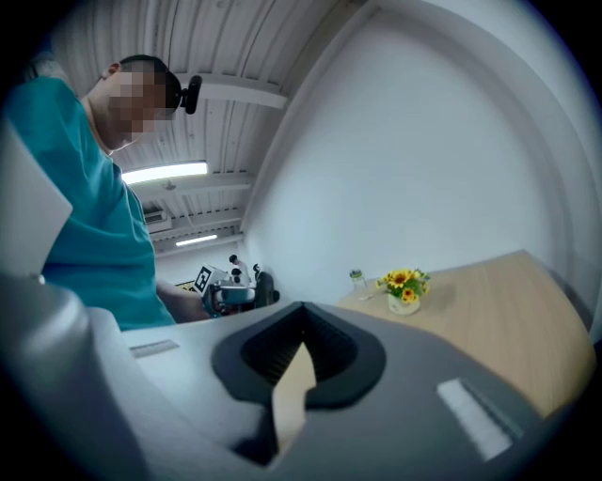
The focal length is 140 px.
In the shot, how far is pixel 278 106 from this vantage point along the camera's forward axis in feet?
4.04

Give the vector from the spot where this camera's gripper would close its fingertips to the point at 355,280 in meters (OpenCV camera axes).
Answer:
(0.296, 0.186, 0.617)

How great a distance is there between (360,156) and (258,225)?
2.55m

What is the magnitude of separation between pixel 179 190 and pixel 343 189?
253.3 centimetres

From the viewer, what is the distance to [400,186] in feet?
2.31

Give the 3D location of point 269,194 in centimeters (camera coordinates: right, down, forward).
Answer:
(-52.3, -67.7, 222.9)

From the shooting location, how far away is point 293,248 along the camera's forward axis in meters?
1.93

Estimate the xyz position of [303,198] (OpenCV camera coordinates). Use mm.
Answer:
(18, -418, 1537)

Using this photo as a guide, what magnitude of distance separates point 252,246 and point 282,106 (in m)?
3.29

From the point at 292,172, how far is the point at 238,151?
1.18 metres

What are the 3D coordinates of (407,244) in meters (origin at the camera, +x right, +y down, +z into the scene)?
(0.638, 0.050, 0.738)

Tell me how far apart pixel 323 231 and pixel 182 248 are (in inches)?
184.70

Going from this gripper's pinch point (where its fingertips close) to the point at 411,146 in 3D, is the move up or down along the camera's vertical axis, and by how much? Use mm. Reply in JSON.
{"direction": "up", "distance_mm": 550}

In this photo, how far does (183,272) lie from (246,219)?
2926 millimetres

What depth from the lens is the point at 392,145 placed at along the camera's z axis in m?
0.67

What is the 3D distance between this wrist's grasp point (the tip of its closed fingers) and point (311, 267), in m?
1.60

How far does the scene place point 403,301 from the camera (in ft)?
1.26

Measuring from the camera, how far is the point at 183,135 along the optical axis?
129.4 cm

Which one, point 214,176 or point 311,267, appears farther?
point 214,176

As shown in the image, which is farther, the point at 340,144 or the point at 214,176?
the point at 214,176

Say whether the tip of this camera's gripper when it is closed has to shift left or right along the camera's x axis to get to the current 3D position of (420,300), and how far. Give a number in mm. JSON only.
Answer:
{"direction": "right", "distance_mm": 491}

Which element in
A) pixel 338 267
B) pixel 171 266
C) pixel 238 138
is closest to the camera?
pixel 338 267

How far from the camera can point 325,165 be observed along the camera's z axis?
115.6 centimetres

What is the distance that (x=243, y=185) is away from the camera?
2536 millimetres

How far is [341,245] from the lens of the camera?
1.21 m

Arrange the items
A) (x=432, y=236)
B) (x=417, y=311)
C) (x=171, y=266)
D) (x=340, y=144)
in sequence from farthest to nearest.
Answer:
(x=171, y=266), (x=340, y=144), (x=432, y=236), (x=417, y=311)

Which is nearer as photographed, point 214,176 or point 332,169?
point 332,169
